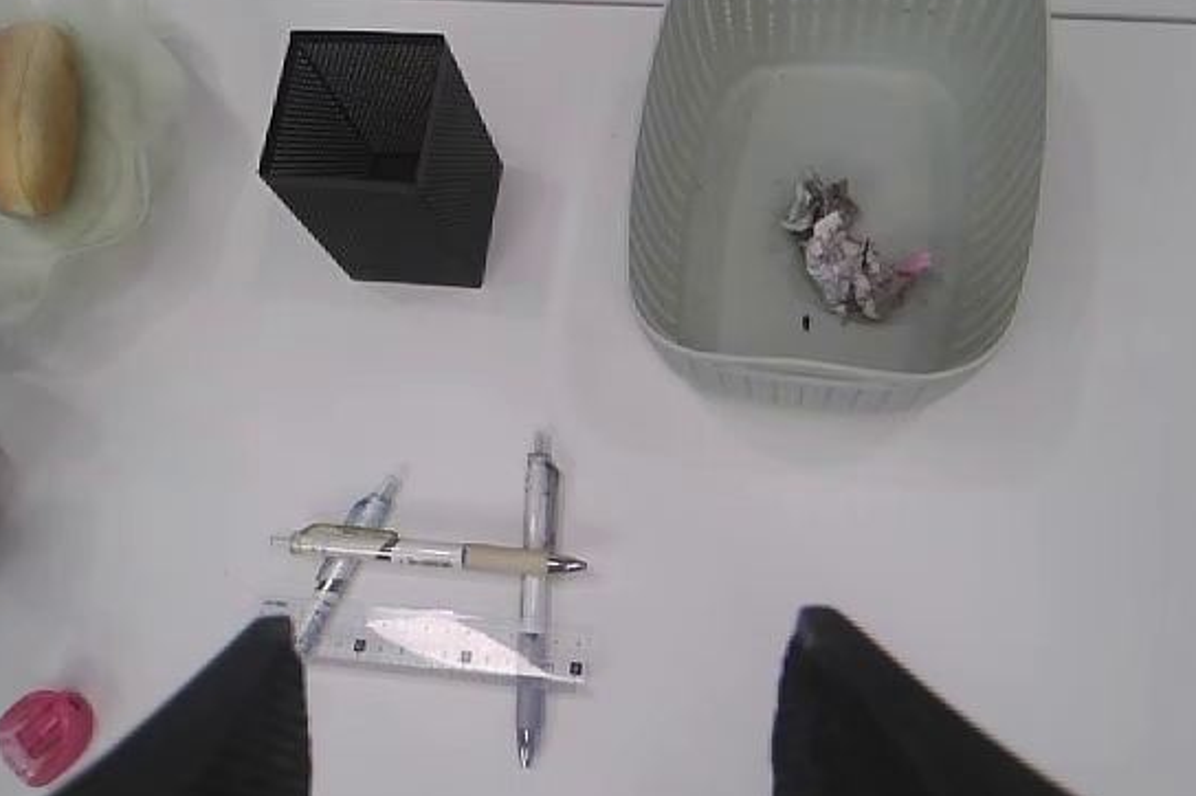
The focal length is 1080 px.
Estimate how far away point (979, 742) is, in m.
0.089
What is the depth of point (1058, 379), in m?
0.477
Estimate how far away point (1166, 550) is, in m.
0.448
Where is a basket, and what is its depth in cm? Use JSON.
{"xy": [880, 62], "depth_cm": 53.2}
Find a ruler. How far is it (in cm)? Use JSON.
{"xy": [440, 643], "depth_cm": 48.9}
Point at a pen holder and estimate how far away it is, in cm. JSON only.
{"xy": [381, 159], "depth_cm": 56.2}
